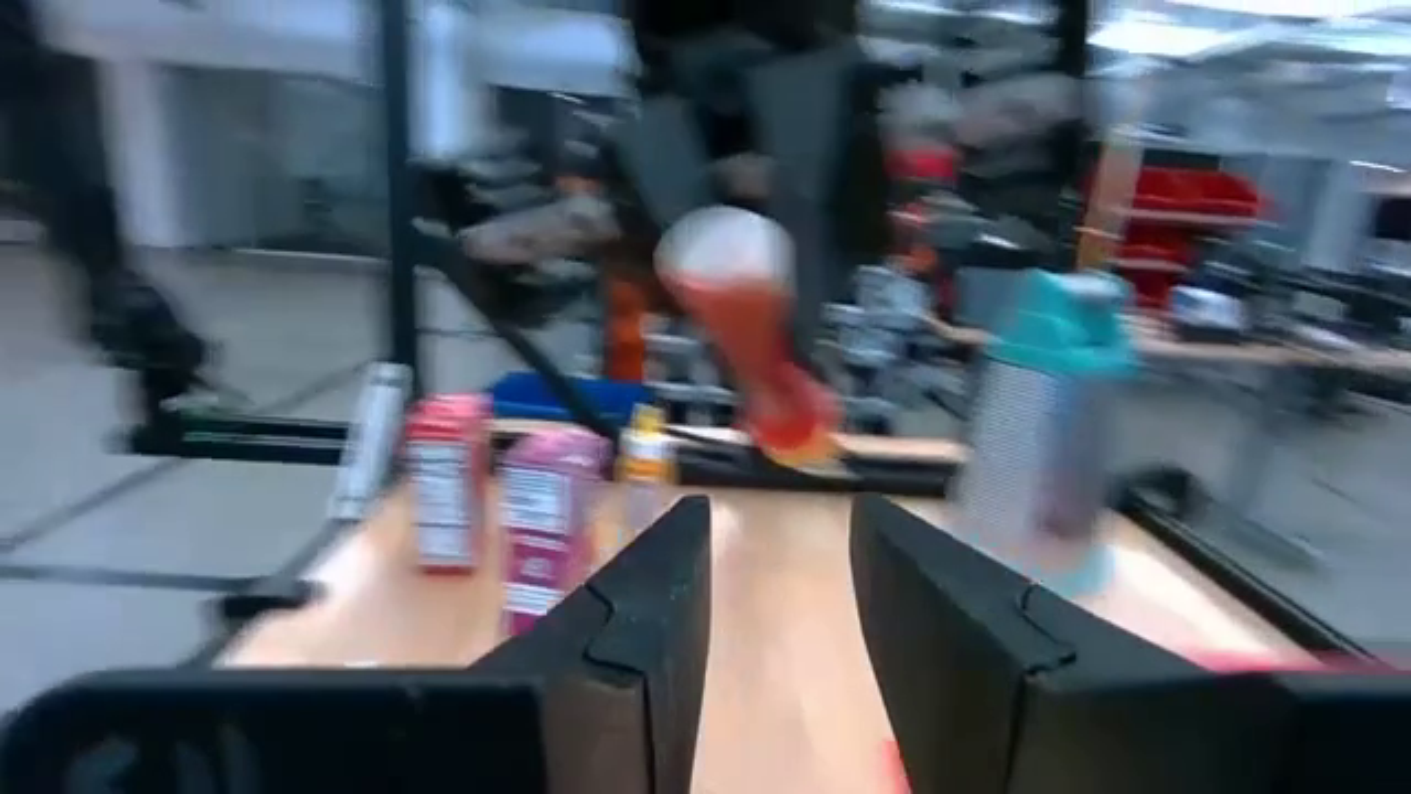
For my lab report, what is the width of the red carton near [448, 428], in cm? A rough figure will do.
5 centimetres
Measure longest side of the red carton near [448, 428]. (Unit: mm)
128 millimetres
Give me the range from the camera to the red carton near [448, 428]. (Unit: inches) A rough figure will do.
19 inches
